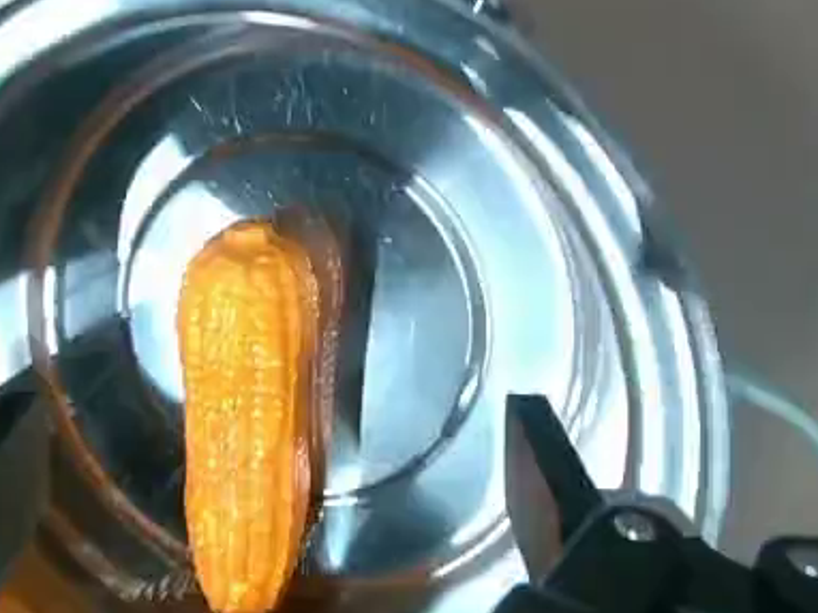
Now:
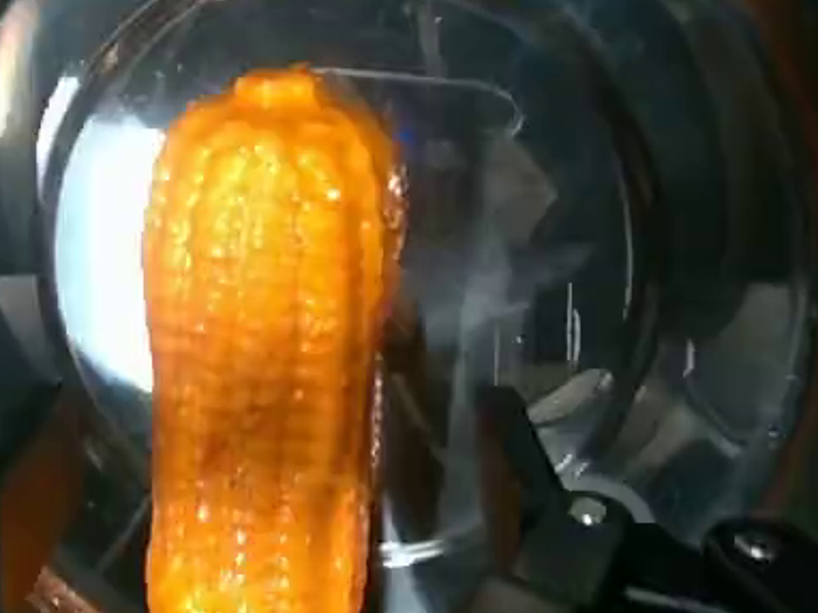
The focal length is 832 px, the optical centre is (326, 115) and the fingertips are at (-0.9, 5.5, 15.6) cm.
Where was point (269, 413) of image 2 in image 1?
[243, 411]
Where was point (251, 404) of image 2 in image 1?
[233, 406]
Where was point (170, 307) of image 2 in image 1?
[190, 354]
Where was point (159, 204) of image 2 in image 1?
[184, 299]
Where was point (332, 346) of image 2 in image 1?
[274, 374]
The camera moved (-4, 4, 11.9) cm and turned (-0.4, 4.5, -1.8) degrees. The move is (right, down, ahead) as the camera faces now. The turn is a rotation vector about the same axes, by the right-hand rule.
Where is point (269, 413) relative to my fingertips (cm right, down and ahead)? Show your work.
In image 1: (243, 411)
Lens distortion: small
Without the rotation = (243, 411) rotated by (0.4, -4.5, 1.8) degrees = (167, 404)
Disparity in x = 167 - 269 = -102 px
Pixels from centre = 167 - 326 = -159 px
Depth = (focal length * move right - pixels from centre * move ahead) / disparity = (832 * (-4) - (-159) * 11.9) / (-102) = (-3328 - (-1892.1)) / (-102) = -1435.9 / (-102) = 14.1 cm
Right of the camera = (x - centre x) * depth / focal length = (269 - 326) * 14.1 / 832 = -1.0 cm
Down from the camera = (y - centre y) * depth / focal length = (413 - 115) * 14.1 / 832 = 5.1 cm
From the fingertips = (right, down, depth) - fingertips = (-1.0, 5.1, 14.1) - (-0.9, 5.5, 15.6) = (-0.1, -0.4, -1.5) cm
Between the fingers? yes
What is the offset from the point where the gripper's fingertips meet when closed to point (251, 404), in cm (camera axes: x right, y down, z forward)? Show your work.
In image 1: (233, 406)
Lens distortion: small
Without the rotation = (233, 406) rotated by (0.4, -4.5, 1.8) degrees = (157, 399)
Disparity in x = 157 - 251 = -94 px
Pixels from centre = 157 - 326 = -169 px
Depth = (focal length * move right - pixels from centre * move ahead) / disparity = (832 * (-4) - (-169) * 11.9) / (-94) = (-3328 - (-2011.1)) / (-94) = -1316.9 / (-94) = 14.0 cm
Right of the camera = (x - centre x) * depth / focal length = (251 - 326) * 14.0 / 832 = -1.3 cm
Down from the camera = (y - centre y) * depth / focal length = (404 - 115) * 14.0 / 832 = 4.9 cm
From the fingertips = (right, down, depth) - fingertips = (-1.3, 4.9, 14.0) - (-0.9, 5.5, 15.6) = (-0.4, -0.6, -1.6) cm
Between the fingers? yes
